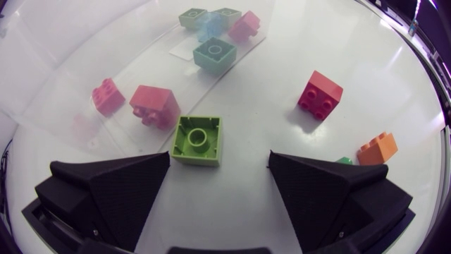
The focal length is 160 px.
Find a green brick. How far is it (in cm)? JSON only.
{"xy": [196, 147], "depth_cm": 10.3}
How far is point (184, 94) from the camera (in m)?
0.13
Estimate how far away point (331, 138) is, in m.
0.12
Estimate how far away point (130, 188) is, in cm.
5.8
